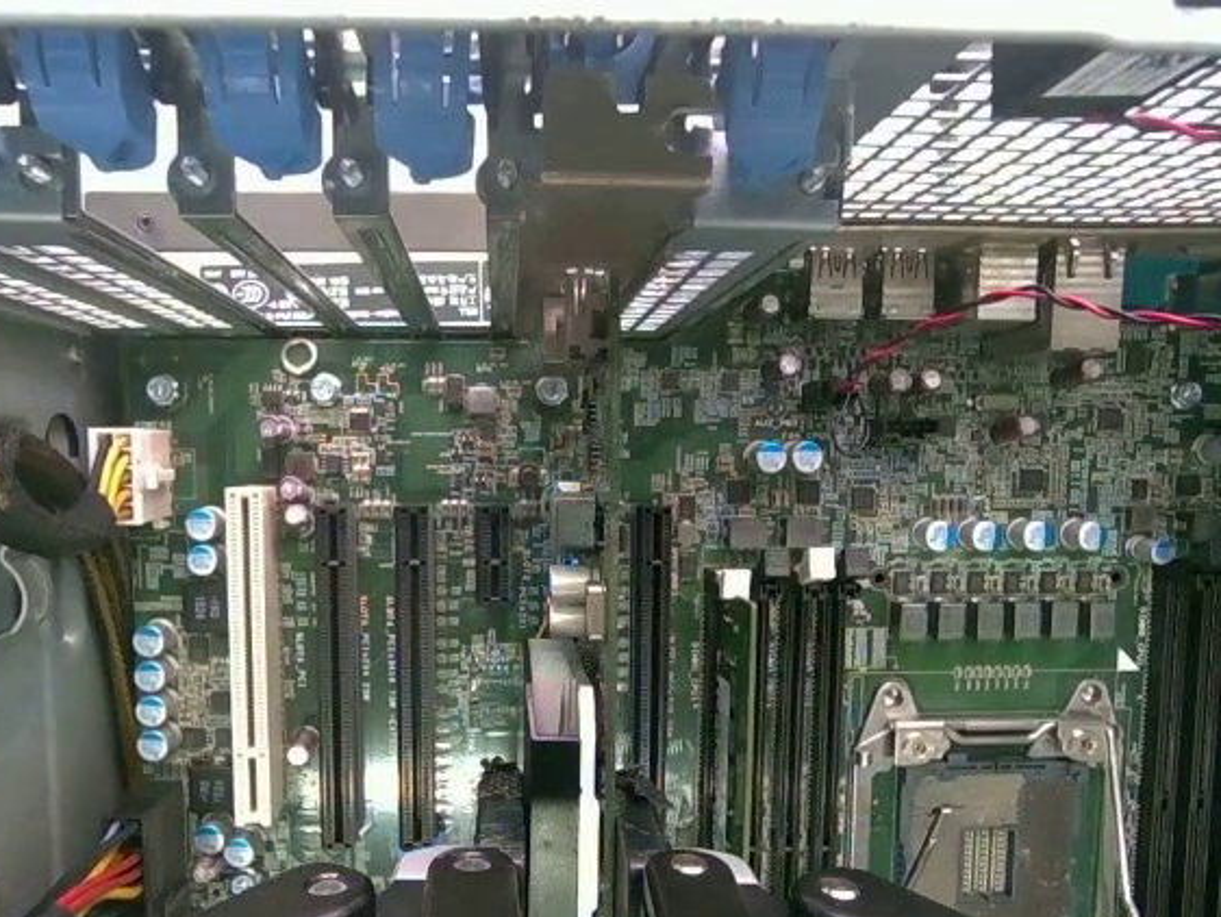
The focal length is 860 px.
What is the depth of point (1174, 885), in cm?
23.7
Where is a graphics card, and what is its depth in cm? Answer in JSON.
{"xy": [559, 826], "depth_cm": 12.9}
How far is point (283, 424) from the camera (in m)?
0.22
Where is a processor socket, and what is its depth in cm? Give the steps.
Position in the image: (983, 835)
Endpoints: (848, 828), (1119, 828)
Apparent size = 1119 - 848 = 271 px
True size ≈ 7.7 cm
Depth = focal length * true size / apparent size = 860 * 7.7 / 271 = 24.4 cm
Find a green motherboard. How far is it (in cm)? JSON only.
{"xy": [744, 457], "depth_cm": 22.5}
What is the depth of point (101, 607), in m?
0.21
